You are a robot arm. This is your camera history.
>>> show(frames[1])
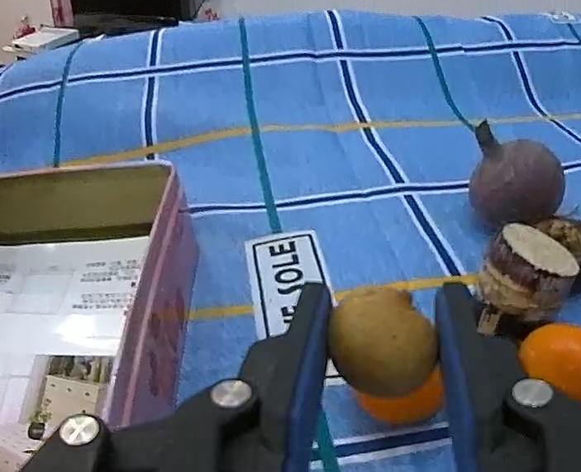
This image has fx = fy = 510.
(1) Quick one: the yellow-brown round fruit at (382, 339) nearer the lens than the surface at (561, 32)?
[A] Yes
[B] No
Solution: [A] Yes
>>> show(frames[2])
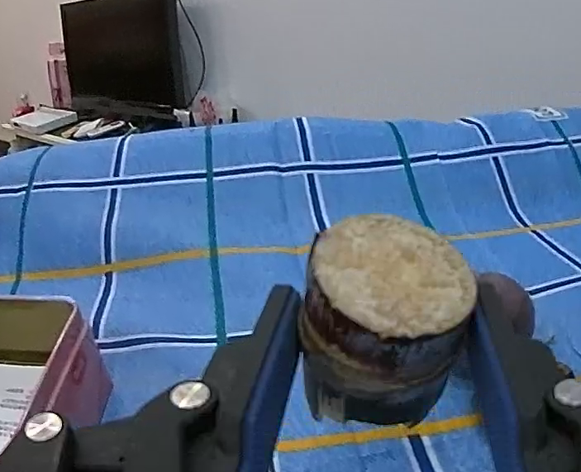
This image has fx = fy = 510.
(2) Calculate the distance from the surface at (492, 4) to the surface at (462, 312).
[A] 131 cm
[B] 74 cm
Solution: [A] 131 cm
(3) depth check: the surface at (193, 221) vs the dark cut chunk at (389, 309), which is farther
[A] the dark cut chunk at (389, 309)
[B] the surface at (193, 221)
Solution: [B] the surface at (193, 221)
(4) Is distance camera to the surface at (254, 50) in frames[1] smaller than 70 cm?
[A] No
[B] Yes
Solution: [B] Yes
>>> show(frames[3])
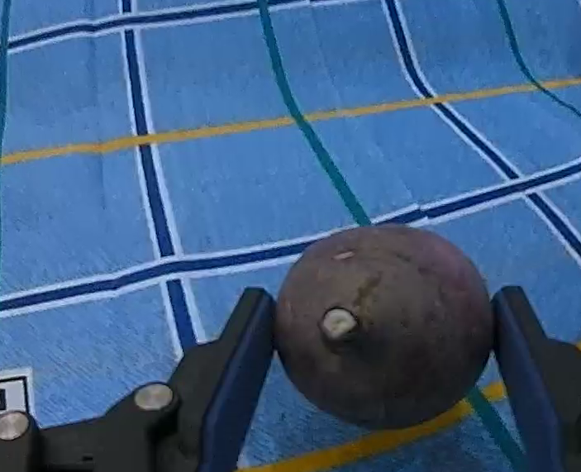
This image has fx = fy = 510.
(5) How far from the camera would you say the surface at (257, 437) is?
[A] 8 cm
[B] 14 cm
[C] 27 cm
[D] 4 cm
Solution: [B] 14 cm
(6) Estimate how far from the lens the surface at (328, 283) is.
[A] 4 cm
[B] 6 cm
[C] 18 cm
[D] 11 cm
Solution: [D] 11 cm
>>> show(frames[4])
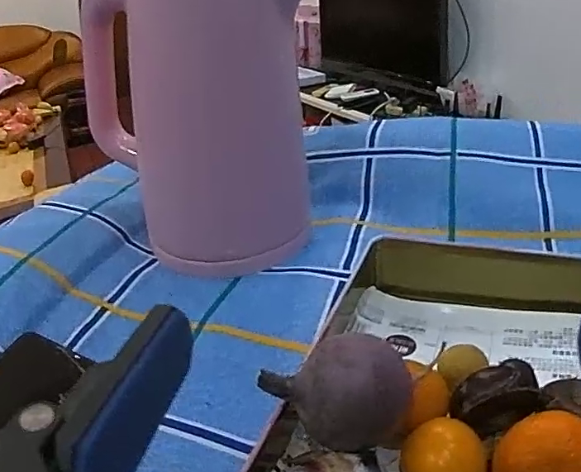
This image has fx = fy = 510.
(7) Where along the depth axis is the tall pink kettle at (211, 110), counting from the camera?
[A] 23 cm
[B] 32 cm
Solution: [B] 32 cm
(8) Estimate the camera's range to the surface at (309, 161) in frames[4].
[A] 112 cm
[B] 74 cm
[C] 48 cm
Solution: [C] 48 cm
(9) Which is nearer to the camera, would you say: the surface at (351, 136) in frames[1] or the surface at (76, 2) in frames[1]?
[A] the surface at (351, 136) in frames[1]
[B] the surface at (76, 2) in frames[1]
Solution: [A] the surface at (351, 136) in frames[1]
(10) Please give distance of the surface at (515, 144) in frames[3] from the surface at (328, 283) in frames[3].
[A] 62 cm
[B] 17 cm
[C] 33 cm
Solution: [B] 17 cm
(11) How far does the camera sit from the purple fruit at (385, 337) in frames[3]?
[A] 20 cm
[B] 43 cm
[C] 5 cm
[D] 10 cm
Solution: [D] 10 cm
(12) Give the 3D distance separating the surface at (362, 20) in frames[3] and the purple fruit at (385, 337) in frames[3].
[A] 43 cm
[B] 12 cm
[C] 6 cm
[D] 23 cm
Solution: [D] 23 cm
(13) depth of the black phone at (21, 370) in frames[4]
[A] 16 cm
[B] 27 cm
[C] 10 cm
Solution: [B] 27 cm
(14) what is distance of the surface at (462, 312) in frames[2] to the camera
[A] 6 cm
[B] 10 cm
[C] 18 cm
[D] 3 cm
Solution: [B] 10 cm
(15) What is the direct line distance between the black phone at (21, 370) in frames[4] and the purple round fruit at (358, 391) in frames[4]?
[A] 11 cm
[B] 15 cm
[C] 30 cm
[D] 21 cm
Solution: [D] 21 cm
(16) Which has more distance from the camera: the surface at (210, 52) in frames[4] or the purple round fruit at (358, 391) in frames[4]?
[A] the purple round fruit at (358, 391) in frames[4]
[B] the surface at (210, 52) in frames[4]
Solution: [B] the surface at (210, 52) in frames[4]
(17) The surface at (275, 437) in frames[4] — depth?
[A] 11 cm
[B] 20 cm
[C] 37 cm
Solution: [B] 20 cm
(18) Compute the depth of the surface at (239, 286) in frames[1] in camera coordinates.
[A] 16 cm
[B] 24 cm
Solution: [B] 24 cm
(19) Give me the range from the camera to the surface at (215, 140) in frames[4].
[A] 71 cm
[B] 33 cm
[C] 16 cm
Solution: [B] 33 cm
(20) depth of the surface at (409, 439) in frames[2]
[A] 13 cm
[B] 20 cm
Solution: [B] 20 cm
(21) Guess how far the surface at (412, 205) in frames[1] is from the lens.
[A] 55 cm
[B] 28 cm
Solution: [B] 28 cm
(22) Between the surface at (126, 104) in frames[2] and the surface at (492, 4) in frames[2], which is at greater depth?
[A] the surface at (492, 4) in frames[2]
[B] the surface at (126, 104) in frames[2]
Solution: [B] the surface at (126, 104) in frames[2]
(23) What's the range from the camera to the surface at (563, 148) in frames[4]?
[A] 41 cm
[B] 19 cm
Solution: [A] 41 cm
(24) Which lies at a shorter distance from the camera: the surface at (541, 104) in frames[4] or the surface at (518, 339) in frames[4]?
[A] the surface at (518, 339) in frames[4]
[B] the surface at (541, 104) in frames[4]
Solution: [A] the surface at (518, 339) in frames[4]
